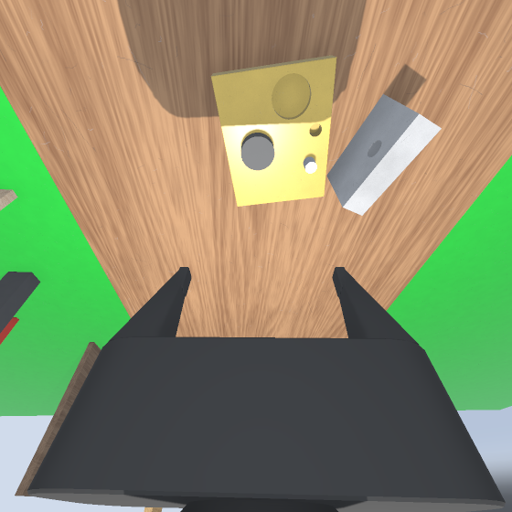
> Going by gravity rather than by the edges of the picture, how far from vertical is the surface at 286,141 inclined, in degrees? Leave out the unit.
90
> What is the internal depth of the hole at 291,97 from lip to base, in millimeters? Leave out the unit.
6
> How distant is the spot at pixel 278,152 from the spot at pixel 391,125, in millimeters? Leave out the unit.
104
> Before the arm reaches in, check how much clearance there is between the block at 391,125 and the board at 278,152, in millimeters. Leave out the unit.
5
